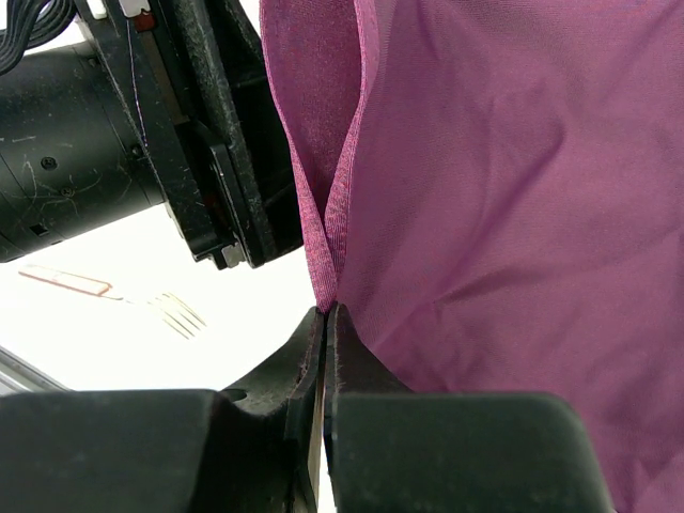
[request] Depth estimate for the surface at <137, 259>, please. In inches, please. Format: JSON
[reply] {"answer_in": 12.7}
[request] Which of the surface at <540, 295> and the surface at <58, 208> is at the greater distance from the camera? Format: JSON
[reply] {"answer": "surface at <540, 295>"}
[request] For this image, determine the depth of the surface at <323, 115>. In inches, please. Format: JSON
[reply] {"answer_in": 6.0}
[request] Pick the nearer of the surface at <104, 263> and the surface at <228, 98>. Format: JSON
[reply] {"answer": "surface at <228, 98>"}
[request] Along the viewing direction, how far away is the surface at <66, 320>, in inches? Format: JSON
[reply] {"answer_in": 15.4}
[request] distance from the surface at <323, 115> to the surface at <58, 208>, in inches? Format: JSON
[reply] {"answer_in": 3.6}
